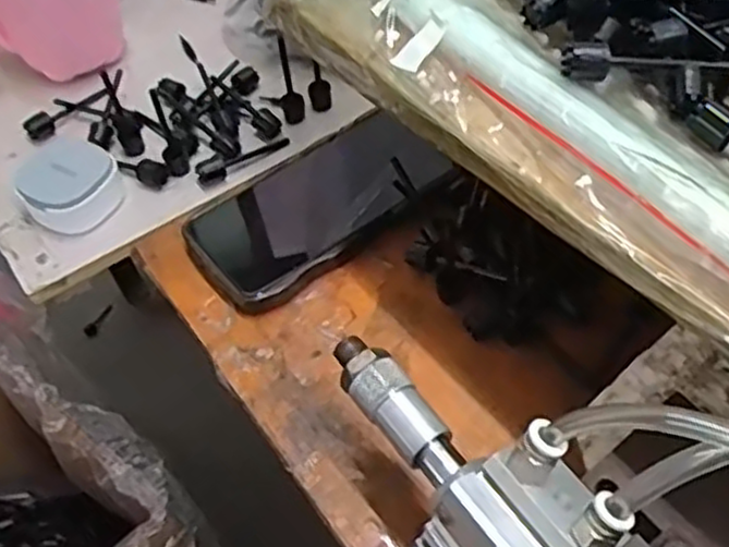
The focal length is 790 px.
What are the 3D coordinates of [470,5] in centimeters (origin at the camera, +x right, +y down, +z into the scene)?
(4.6, -11.5, 34.1)

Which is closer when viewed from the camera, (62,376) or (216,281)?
(216,281)

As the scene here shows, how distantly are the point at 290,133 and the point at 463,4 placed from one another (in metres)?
0.212

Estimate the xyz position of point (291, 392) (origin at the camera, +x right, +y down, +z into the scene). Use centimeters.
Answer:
(-3.7, 6.1, 40.6)

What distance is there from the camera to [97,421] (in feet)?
2.292

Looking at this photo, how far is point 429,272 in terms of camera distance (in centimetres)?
43.5

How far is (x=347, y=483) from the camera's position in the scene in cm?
37.2

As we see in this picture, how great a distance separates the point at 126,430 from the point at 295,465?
0.361 meters

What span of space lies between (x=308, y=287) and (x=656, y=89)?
0.691ft

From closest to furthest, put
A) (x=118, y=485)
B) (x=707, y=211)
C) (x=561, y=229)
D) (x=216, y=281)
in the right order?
(x=707, y=211) < (x=561, y=229) < (x=216, y=281) < (x=118, y=485)

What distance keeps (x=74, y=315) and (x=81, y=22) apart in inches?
30.33

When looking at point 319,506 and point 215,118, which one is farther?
point 215,118

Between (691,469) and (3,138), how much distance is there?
1.536 ft

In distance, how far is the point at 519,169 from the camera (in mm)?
297

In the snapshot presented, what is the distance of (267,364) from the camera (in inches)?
16.43

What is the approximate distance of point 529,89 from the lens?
30.5 centimetres

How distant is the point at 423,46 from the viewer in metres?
0.334

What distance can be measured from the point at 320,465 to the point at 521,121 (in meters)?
0.186

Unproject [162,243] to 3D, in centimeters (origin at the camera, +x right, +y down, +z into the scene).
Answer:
(-11.9, -1.8, 47.5)

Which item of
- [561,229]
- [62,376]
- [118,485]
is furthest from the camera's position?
[62,376]

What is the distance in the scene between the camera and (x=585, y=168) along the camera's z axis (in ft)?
0.934

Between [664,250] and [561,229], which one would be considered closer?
[664,250]

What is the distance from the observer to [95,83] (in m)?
0.562
